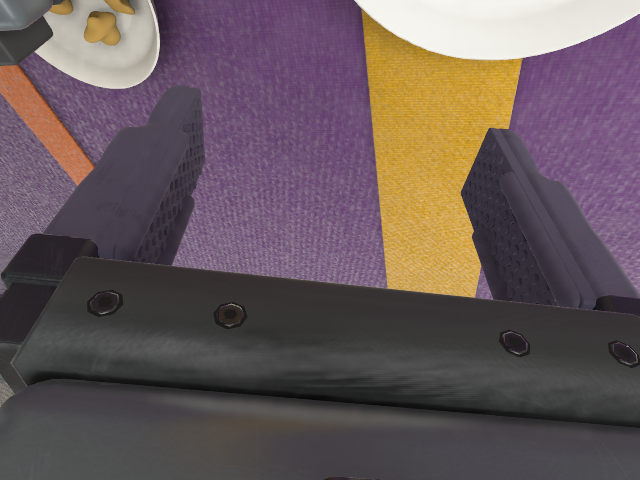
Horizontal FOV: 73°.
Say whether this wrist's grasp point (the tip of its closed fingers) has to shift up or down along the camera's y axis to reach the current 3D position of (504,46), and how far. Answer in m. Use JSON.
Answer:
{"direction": "up", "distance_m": 0.108}

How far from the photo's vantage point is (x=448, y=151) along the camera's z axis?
44.0cm

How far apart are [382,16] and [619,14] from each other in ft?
0.504

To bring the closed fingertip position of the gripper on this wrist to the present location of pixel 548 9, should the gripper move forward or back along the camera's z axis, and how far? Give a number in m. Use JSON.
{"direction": "forward", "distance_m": 0.153}

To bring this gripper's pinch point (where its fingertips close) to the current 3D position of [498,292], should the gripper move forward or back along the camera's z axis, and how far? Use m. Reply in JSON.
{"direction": "back", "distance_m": 0.030}

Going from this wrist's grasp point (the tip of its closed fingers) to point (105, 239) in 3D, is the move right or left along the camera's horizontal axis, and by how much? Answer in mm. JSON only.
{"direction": "left", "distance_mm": 49}

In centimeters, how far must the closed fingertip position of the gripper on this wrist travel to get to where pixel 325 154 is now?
34.7

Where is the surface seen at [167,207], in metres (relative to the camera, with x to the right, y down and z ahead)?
(-0.041, -0.009, 0.115)

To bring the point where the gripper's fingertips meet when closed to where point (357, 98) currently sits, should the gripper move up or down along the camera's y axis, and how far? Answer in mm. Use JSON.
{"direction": "up", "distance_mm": 106}

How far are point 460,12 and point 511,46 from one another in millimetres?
46

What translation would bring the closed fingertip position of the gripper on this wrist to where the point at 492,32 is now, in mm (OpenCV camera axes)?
(120, -120, 166)

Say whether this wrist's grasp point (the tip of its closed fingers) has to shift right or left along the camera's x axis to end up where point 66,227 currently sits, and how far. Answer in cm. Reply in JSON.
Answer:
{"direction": "left", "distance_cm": 5.7}

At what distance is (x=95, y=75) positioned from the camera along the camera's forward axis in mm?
445

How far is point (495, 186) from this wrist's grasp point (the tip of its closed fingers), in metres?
0.053

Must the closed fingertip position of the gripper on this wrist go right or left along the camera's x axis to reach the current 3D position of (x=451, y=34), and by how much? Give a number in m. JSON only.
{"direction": "right", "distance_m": 0.091}

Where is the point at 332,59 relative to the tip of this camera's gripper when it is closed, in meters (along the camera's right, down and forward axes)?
(0.004, -0.134, 0.247)

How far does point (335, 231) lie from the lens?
0.598 m

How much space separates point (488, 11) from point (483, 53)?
3.1cm

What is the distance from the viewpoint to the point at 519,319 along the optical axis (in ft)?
0.227

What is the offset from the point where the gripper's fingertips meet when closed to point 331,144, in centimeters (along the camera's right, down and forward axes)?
(0.5, -7.3, 32.7)
